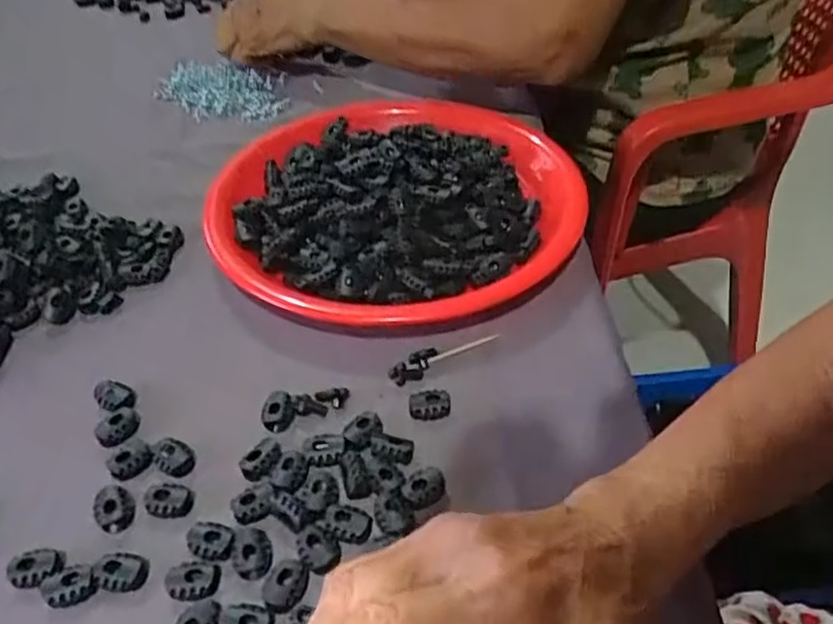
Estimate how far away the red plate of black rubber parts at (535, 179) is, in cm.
51.4
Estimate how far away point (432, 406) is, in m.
0.386
